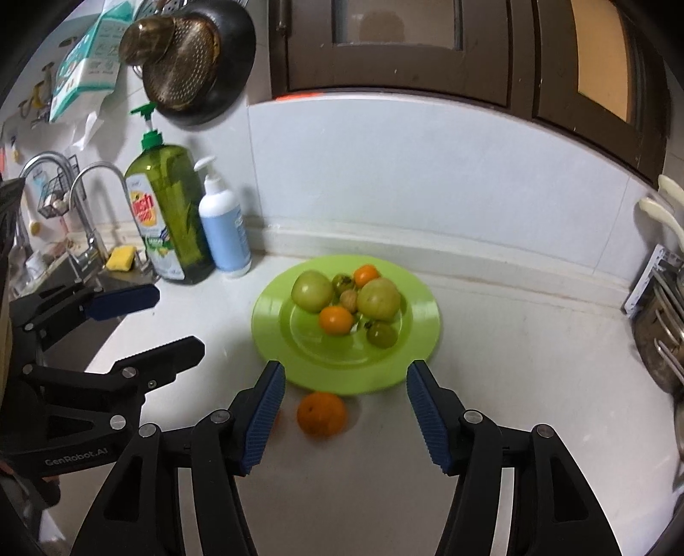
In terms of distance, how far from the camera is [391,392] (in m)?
0.246

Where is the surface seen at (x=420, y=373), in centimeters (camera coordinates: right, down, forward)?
(3.1, 3.3, 10.4)

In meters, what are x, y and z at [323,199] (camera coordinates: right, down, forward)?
(-0.032, -0.138, 0.369)

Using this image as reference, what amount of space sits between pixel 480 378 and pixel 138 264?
67.3 centimetres

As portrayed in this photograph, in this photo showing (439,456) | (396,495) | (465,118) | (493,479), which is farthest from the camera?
(465,118)

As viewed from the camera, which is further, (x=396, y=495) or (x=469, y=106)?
(x=469, y=106)

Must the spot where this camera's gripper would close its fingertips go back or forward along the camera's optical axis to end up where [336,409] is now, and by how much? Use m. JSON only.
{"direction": "forward", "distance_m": 0.071}

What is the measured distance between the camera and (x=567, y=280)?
324 millimetres

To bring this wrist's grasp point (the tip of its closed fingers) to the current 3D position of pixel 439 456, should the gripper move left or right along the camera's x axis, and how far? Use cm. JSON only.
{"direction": "right", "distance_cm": 2.9}

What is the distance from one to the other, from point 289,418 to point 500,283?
1.164 feet

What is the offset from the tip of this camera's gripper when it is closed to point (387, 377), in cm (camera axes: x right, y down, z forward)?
(3.8, 4.3, 11.1)

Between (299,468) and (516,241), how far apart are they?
402 millimetres

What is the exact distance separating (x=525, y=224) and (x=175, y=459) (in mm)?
433

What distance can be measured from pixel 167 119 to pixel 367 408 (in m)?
0.516

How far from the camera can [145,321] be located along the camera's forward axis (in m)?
0.316

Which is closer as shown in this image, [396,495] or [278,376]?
[278,376]

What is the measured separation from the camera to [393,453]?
199 mm

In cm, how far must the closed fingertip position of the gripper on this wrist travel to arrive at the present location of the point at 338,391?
11.3

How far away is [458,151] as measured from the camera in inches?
10.92

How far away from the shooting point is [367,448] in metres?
0.203

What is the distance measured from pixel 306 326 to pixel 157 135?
348 millimetres

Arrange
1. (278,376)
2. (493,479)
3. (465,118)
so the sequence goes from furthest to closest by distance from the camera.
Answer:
(465,118) → (278,376) → (493,479)

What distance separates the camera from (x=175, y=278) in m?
0.363

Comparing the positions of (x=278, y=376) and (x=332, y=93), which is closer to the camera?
(x=278, y=376)

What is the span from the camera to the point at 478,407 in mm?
225

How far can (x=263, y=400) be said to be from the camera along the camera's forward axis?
0.087 m

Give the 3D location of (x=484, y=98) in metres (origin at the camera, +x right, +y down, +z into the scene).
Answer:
(0.202, -0.282, 0.263)
